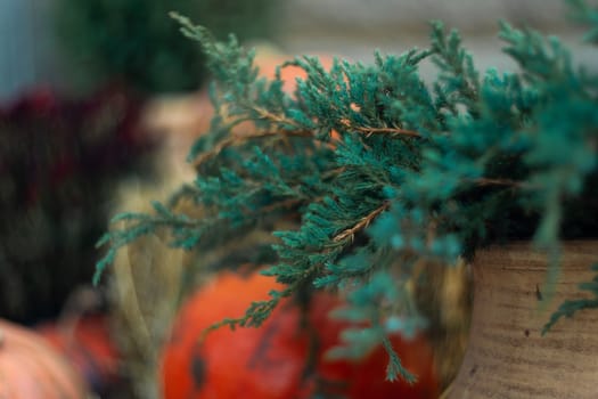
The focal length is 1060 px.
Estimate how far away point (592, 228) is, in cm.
60.9
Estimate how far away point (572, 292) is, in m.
0.594
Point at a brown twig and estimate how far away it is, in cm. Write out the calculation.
Position in the image: (246, 138)
Edge pixels: (195, 160), (311, 131)
Apparent size = √((311 - 195)² + (160 - 131)²) = 120 px
Physical size ≈ 8.0 cm
Depth = focal length × physical size / apparent size = 1060 × 8.0 / 120 = 70.7 cm
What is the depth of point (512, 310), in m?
0.614
